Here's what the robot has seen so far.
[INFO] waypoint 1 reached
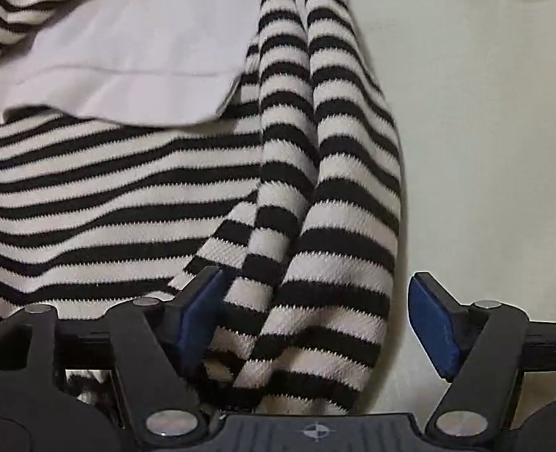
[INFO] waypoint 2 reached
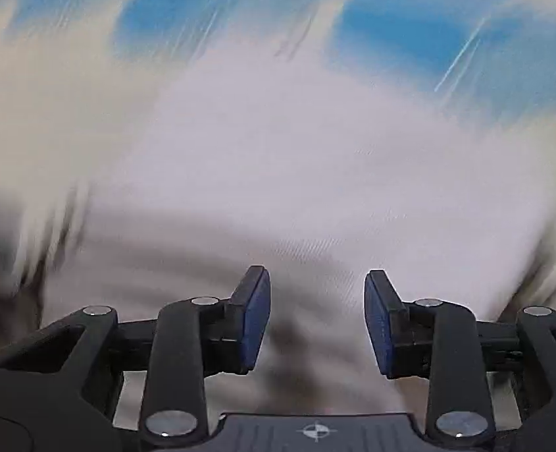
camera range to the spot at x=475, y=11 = 0.373 m
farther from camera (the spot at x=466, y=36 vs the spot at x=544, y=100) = the spot at x=466, y=36
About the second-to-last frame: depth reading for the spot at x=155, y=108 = 0.215 m
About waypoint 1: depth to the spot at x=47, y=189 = 0.208 m
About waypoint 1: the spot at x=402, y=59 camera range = 0.215 m
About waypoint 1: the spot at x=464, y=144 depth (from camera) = 0.194 m
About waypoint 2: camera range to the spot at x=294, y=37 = 0.403 m
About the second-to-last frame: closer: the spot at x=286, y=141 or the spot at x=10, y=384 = the spot at x=10, y=384
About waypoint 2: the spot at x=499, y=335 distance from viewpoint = 0.088 m
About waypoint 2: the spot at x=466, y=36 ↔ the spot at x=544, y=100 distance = 0.094 m
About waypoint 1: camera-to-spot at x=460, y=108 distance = 0.200 m
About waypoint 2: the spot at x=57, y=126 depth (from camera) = 0.417 m
